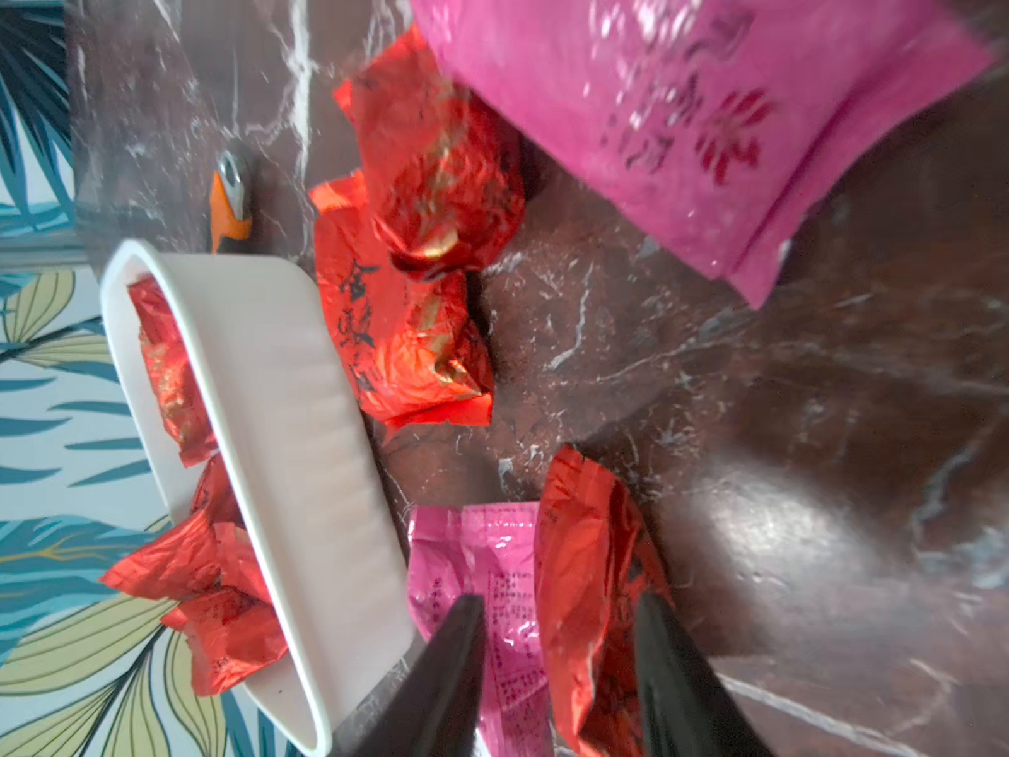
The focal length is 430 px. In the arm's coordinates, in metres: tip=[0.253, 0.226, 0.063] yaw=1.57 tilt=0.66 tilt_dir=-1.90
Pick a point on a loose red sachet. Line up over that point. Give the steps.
Loose red sachet: at (586, 578)
Where the gripper would land: (610, 559)
Gap right in the picture ~ -0.005 m
Gap up in the picture ~ -0.005 m
Picture right, in the arm's axes = (cos(yaw), sin(yaw)) = (cos(1.57), sin(1.57)) = (0.001, 1.000)
Picture up, in the arm's axes = (-sin(yaw), cos(yaw)) = (-1.000, 0.001)
Move = gap right * picture right + gap up * picture up = -0.005 * (0.001, 1.000) + (-0.005) * (-1.000, 0.001) = (0.005, -0.005) m
Goal = tip + move = (0.253, 0.226) + (0.005, -0.005) = (0.258, 0.221) m
Distance to move = sqrt(0.005**2 + (-0.005)**2) = 0.007 m
Lined up before moving (within 0.02 m)? 0.007 < 0.02, so yes
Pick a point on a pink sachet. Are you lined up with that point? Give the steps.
Pink sachet: at (485, 565)
Where the gripper would land: (610, 559)
Gap right in the picture ~ -0.055 m
Gap up in the picture ~ -0.032 m
Picture right, in the arm's axes = (cos(yaw), sin(yaw)) = (cos(1.57), sin(1.57)) = (0.001, 1.000)
Picture up, in the arm's axes = (-sin(yaw), cos(yaw)) = (-1.000, 0.001)
Move = gap right * picture right + gap up * picture up = -0.055 * (0.001, 1.000) + (-0.032) * (-1.000, 0.001) = (0.032, -0.055) m
Goal = tip + move = (0.253, 0.226) + (0.032, -0.055) = (0.285, 0.171) m
Distance to move = sqrt(0.032**2 + (-0.055)**2) = 0.064 m
Lined up (within 0.02 m)? 0.064 >= 0.02, so no
